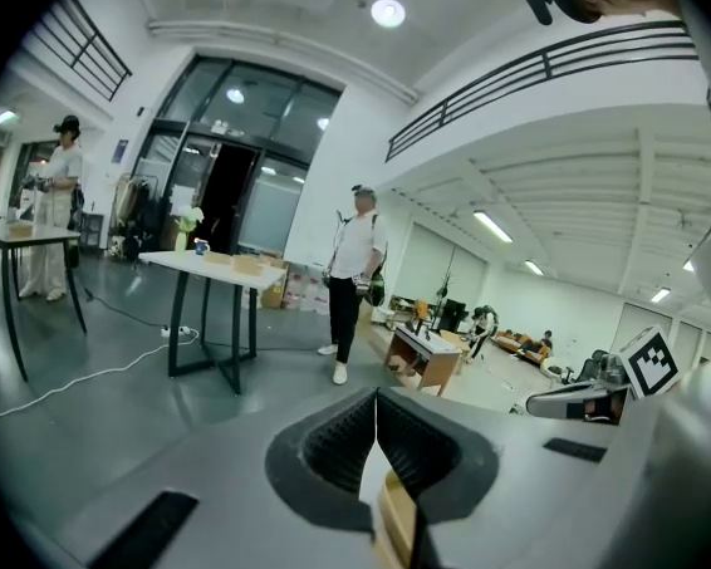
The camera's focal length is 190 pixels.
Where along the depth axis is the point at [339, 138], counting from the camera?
I'd say 312 cm.
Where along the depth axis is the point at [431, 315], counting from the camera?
I'd say 473 cm.
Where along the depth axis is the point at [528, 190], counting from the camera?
I'd say 181 cm.
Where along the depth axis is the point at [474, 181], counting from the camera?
I'd say 201 cm.
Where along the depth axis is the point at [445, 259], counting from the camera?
I'd say 465 cm.
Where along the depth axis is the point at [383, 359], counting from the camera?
I'd say 204 cm.
